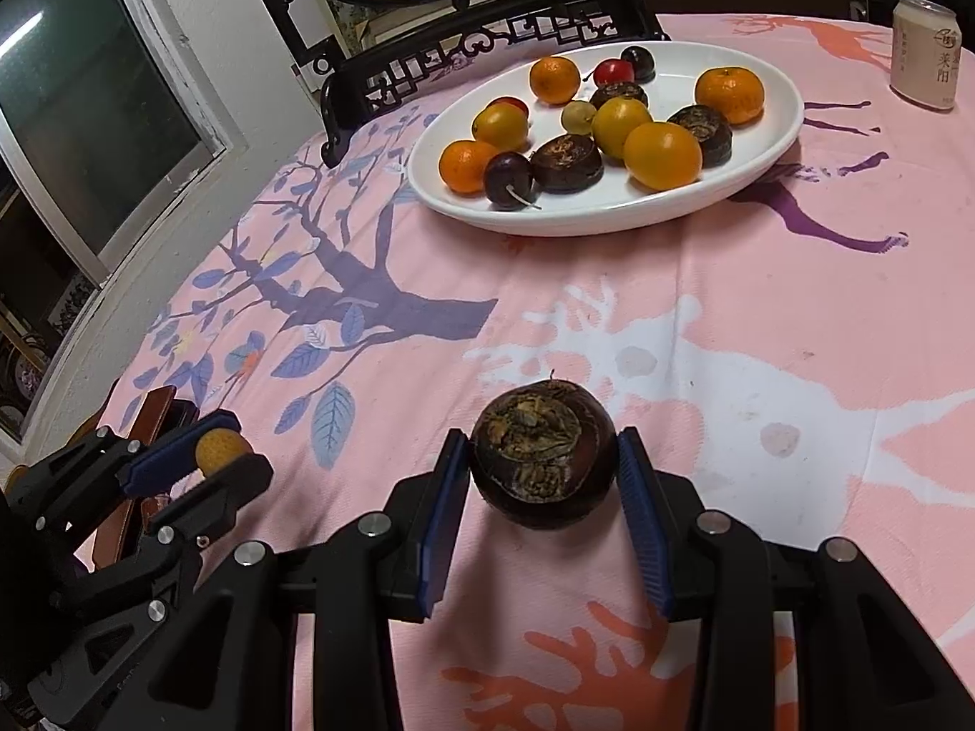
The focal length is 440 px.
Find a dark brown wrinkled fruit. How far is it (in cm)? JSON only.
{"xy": [546, 457], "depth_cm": 10.6}
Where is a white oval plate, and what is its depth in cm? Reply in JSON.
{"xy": [689, 64], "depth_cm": 29.2}
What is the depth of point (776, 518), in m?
0.12
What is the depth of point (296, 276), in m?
0.29
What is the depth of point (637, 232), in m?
0.21
